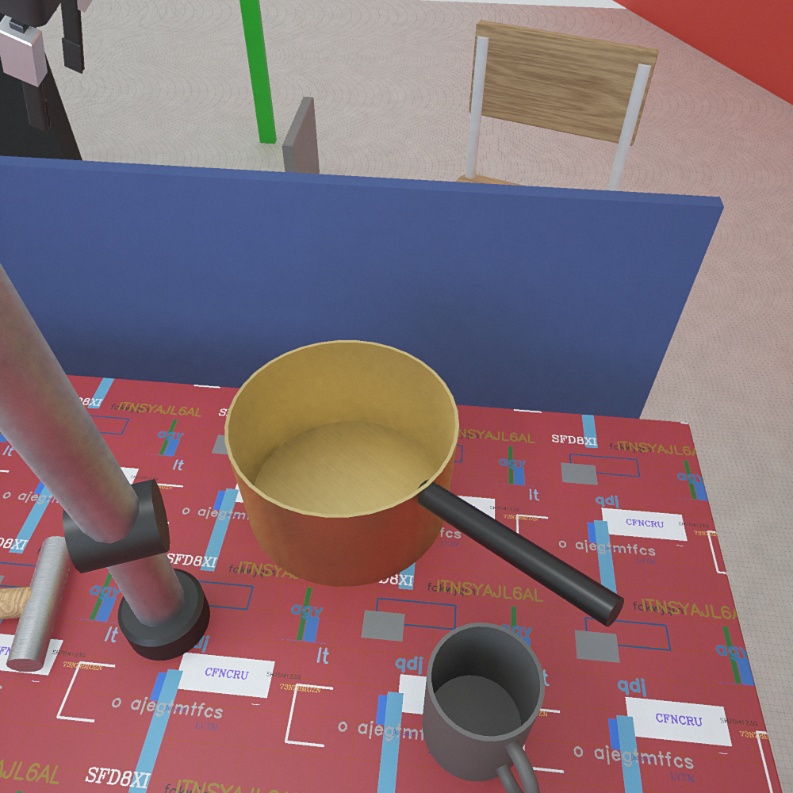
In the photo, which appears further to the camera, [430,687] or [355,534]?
[355,534]

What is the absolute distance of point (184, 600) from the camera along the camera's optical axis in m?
0.560

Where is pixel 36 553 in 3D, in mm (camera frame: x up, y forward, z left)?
(-144, 631, 329)

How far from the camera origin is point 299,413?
27.80 inches

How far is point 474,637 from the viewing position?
0.503 m

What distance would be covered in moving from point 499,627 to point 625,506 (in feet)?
0.796

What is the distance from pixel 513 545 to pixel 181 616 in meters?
0.273

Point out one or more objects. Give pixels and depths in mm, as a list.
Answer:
- pot (365, 458): 703 mm

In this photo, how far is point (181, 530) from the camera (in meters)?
0.648

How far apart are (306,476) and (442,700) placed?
9.86 inches

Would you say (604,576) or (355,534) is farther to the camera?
(604,576)

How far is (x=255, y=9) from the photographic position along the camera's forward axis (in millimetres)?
2582

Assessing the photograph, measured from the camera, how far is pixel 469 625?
490 mm

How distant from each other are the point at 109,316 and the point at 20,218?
6.29 inches

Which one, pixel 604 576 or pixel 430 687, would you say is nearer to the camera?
pixel 430 687

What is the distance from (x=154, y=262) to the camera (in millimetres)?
848

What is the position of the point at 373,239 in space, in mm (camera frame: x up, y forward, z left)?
(181, 792, 27)

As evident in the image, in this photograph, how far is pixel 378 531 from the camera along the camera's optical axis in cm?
55.1
